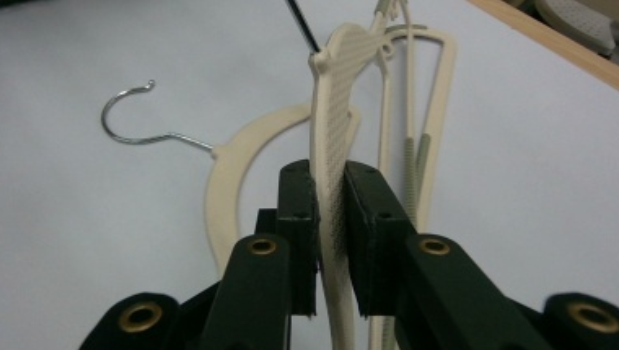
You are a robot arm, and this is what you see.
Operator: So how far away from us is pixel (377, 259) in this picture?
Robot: Roughly 0.074 m from the viewpoint.
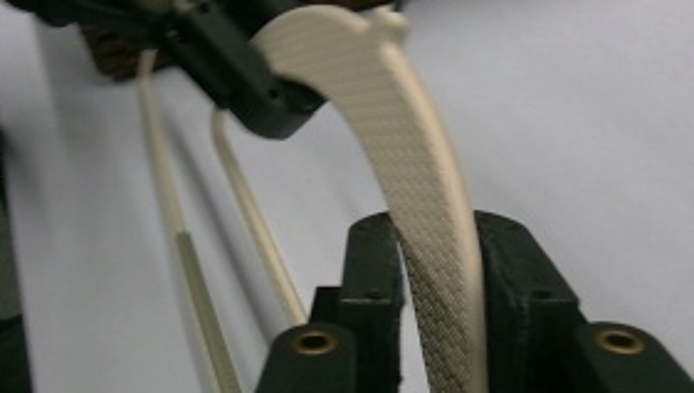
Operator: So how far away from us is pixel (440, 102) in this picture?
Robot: Roughly 0.322 m from the viewpoint.
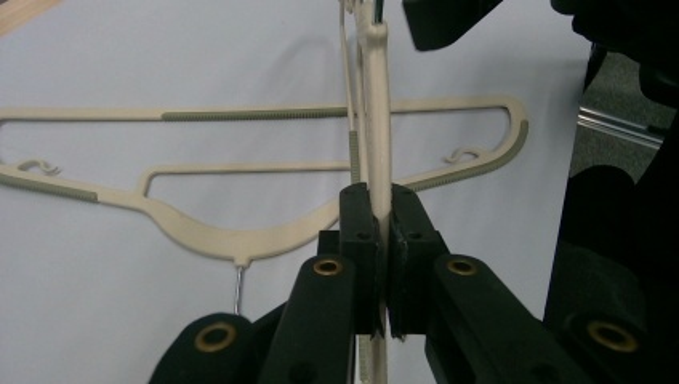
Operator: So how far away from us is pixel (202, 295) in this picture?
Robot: Roughly 0.199 m from the viewpoint.
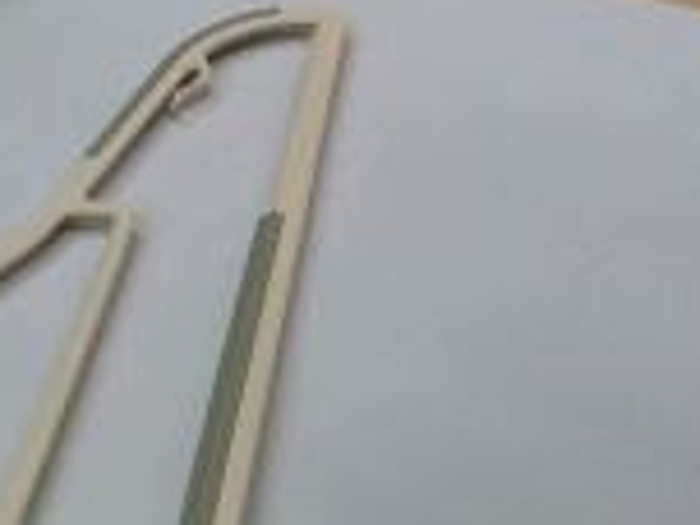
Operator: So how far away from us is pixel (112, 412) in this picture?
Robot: Roughly 0.285 m from the viewpoint.
